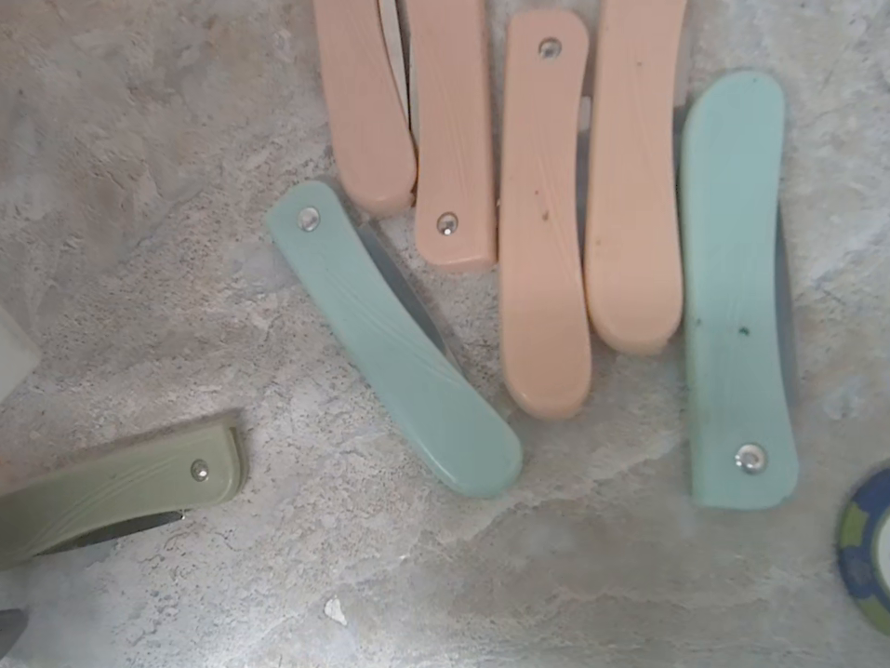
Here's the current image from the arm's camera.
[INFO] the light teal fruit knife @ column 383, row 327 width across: 1 inch
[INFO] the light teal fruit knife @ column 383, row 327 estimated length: 4 inches
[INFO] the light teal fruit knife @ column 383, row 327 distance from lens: 7 inches
